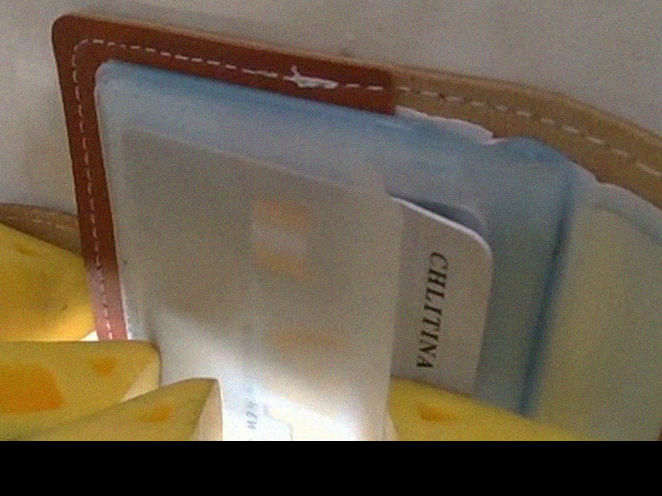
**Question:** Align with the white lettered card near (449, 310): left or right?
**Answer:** right

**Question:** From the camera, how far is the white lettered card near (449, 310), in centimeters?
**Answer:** ~8.4 centimetres

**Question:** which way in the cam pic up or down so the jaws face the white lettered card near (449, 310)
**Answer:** up

